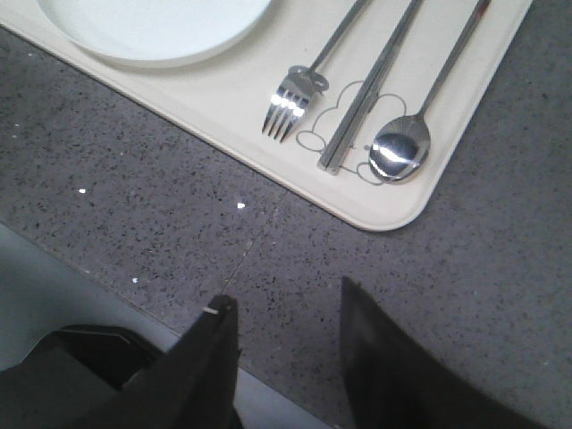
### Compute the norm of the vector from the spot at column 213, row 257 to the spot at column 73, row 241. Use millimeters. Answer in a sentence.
From the spot at column 213, row 257 to the spot at column 73, row 241 it is 87 millimeters.

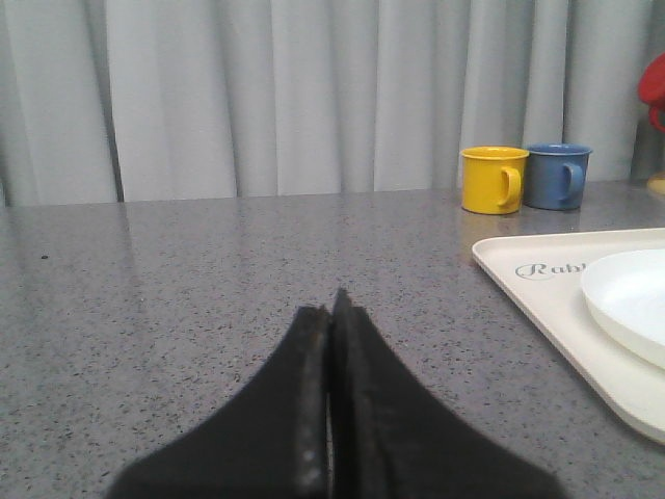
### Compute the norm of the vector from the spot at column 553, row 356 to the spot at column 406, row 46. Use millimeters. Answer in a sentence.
From the spot at column 553, row 356 to the spot at column 406, row 46 it is 470 millimeters.

